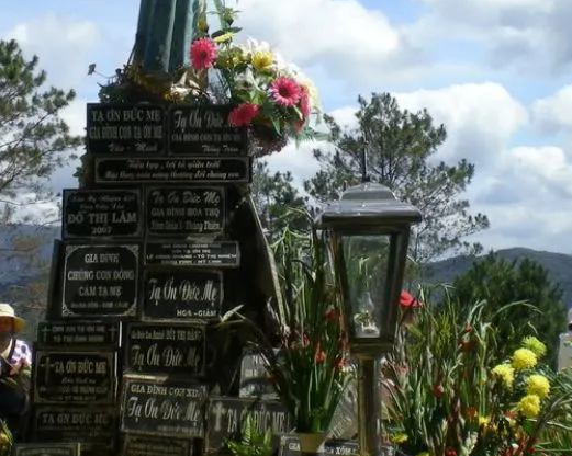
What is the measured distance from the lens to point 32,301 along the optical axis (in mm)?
26954

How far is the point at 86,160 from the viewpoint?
7976 millimetres

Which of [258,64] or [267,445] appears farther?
[258,64]

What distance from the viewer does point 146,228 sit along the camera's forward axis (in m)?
7.68

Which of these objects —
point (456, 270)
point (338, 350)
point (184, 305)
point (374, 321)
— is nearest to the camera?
point (374, 321)

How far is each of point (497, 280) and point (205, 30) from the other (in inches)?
347

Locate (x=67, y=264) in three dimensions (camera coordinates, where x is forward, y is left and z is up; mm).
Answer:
(7613, 1297, -219)

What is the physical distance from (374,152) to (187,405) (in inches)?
752

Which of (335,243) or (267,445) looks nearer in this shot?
(335,243)

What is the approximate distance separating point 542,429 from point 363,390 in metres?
0.77

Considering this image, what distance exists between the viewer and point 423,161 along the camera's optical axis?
2620 centimetres

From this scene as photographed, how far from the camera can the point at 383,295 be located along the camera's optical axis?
17.6ft

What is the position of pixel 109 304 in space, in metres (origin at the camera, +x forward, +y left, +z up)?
(7.53, 1.03, -0.45)

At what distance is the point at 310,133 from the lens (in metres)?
8.35

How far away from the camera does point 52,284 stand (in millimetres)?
7626

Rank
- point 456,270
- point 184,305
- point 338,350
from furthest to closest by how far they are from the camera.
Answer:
point 456,270, point 184,305, point 338,350

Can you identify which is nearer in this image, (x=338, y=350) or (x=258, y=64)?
(x=338, y=350)

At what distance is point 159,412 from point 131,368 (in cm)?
40

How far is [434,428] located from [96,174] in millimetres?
3337

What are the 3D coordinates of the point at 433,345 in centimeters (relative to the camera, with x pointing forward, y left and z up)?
(596, -67, -54)

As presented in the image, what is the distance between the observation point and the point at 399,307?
538 centimetres

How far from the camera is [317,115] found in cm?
840

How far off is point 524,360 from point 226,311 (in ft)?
8.87
